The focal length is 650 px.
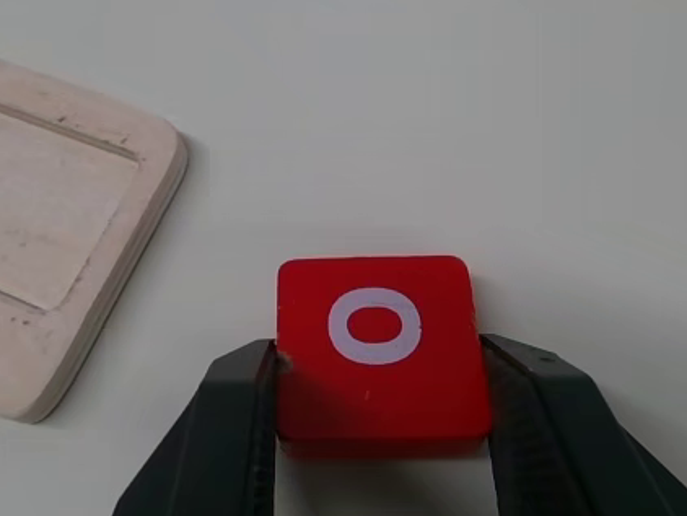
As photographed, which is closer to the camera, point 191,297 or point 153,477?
point 153,477

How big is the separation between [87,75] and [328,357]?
83mm

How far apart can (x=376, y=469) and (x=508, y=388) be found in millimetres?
29

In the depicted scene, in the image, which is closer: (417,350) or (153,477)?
(153,477)

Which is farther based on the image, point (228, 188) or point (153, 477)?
point (228, 188)

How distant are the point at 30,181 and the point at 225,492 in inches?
3.23

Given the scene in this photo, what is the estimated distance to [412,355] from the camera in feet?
0.307

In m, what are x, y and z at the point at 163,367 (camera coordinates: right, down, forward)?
(-0.031, 0.019, 0.109)

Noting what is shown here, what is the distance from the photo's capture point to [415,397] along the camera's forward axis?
3.55 inches

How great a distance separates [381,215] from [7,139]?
0.074 meters

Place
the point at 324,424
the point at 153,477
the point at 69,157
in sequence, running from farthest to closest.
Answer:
the point at 69,157 > the point at 324,424 > the point at 153,477

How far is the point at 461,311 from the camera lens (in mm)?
99

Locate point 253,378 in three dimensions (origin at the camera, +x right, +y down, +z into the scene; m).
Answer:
(-0.012, 0.015, 0.081)

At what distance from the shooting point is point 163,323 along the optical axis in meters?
0.112

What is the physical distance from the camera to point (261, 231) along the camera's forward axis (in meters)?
0.118

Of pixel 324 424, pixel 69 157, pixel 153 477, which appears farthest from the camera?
pixel 69 157

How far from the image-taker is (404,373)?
0.092 meters

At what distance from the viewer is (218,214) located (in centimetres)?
11.9

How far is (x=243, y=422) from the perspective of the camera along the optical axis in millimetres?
72

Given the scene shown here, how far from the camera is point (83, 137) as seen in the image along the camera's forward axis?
0.120 m

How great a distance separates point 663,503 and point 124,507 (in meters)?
0.054

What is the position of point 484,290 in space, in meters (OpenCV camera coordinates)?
(0.024, 0.006, 0.113)

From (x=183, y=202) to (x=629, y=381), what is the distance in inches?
3.30
